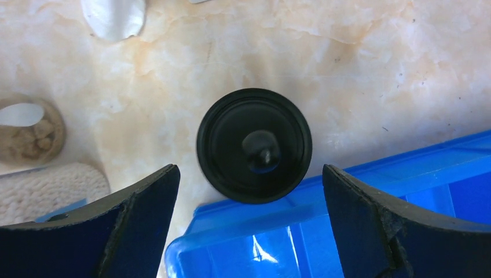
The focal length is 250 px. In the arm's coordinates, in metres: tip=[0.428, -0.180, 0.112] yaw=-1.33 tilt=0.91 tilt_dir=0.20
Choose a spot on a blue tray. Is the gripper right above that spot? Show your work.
Blue tray: pixel (264, 240)
Where the gripper would land: (249, 171)
Gap right in the image ~ 0.020 m
Gap up in the image ~ -0.074 m
Image right, in the arm's axes = (cos(yaw), sin(yaw)) = (cos(-1.33), sin(-1.33)) = (0.238, -0.971)
Image up, in the arm's axes = (-sin(yaw), cos(yaw)) = (0.971, 0.238)
Move = gap right * image right + gap up * image up = 0.020 * (0.238, -0.971) + (-0.074) * (0.971, 0.238) = (-0.067, -0.037) m
Goal = tip + move = (0.428, -0.180) + (-0.067, -0.037) = (0.361, -0.217) m
Distance to move = sqrt((-0.067)**2 + (-0.037)**2) = 0.077 m
Lined up (within 0.02 m)? 0.077 >= 0.02, so no
